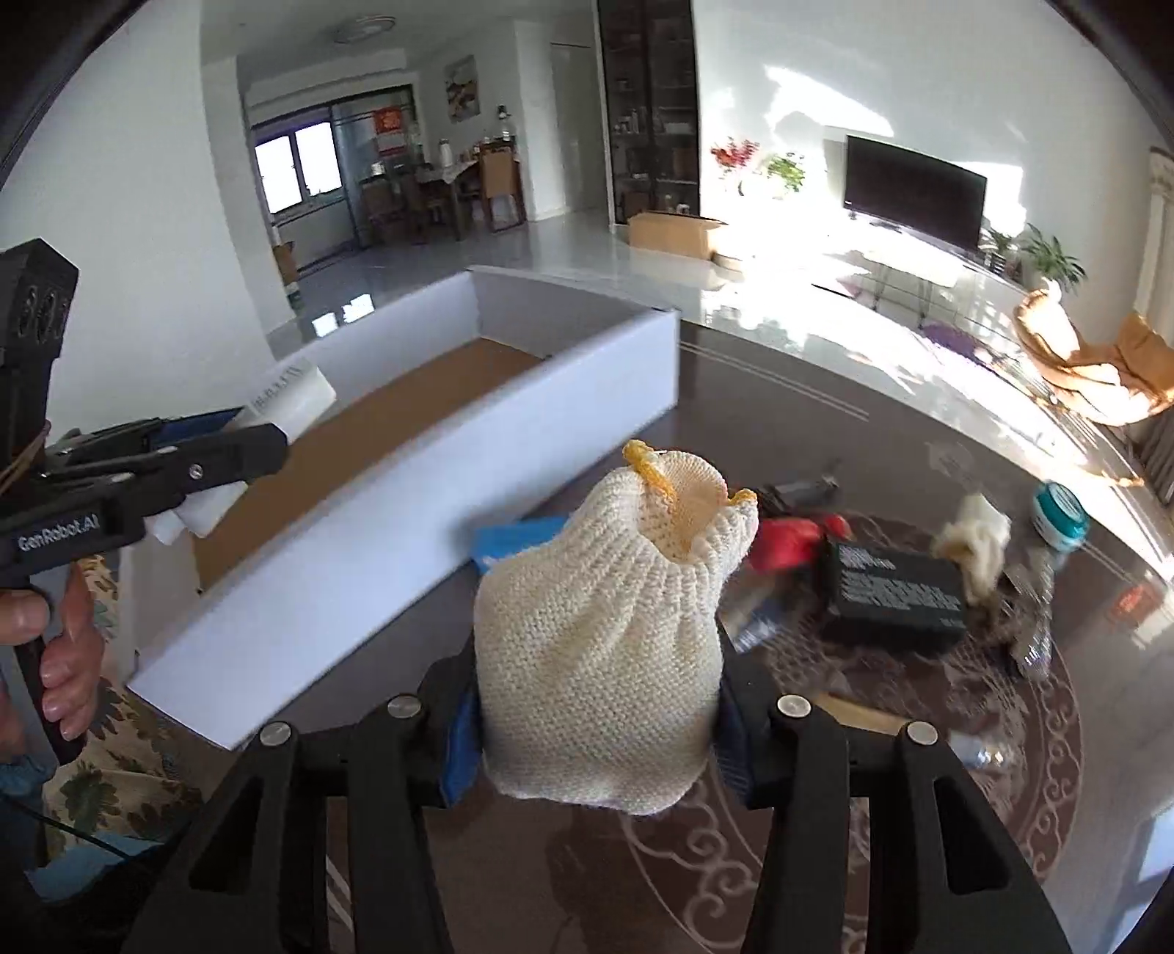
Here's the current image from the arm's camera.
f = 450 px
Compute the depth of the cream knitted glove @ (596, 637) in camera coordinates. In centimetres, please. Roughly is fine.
9
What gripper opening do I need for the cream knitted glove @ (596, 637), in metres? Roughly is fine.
0.05
